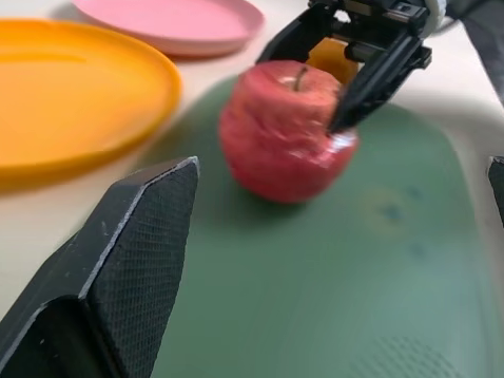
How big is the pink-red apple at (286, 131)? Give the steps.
Real size ≈ 7.9 cm
Opposite edges: (256, 193), (318, 70)
Size in pixels = √((318 - 256)² + (193 - 70)²) = 138 px
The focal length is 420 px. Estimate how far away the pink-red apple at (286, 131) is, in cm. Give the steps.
Depth = focal length · real size / size in pixels = 420 · 7.9 / 138 = 24.0 cm
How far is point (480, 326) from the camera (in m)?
0.207
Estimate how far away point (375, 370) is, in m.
0.178
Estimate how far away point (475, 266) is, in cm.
24.1
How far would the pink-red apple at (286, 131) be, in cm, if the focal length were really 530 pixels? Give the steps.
Depth = focal length · real size / size in pixels = 530 · 7.9 / 138 = 30.3 cm
